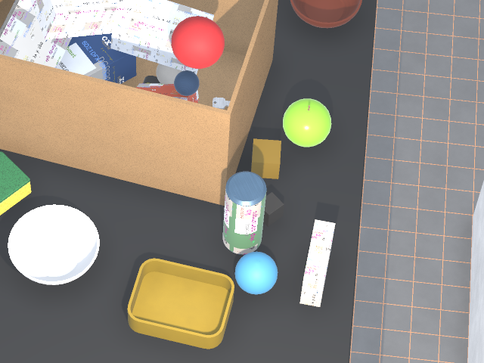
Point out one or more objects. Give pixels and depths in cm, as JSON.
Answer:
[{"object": "ball", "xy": [186, 82], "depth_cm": 226.2}, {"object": "can", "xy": [243, 212], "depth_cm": 218.5}]

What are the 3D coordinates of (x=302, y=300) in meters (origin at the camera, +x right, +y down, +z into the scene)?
(0.081, 0.158, 2.236)

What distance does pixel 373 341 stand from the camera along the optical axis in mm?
3000

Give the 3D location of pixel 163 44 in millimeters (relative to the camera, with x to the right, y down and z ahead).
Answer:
(-106, -185, 2283)

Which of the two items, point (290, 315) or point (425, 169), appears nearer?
point (290, 315)

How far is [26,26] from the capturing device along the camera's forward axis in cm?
233.4

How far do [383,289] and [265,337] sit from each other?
87.2 cm

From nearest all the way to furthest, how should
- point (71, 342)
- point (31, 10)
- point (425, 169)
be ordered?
1. point (71, 342)
2. point (31, 10)
3. point (425, 169)

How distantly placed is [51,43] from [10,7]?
0.352 feet

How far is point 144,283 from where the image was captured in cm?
224.8

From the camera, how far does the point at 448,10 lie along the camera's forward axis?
3406 millimetres

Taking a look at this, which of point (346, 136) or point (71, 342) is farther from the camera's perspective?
point (346, 136)

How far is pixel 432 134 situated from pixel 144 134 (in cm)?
113.2

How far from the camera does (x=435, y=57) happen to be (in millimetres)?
3342

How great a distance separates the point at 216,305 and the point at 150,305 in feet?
0.289

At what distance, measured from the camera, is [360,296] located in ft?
9.996

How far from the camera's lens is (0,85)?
87.50 inches

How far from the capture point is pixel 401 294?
10.015ft
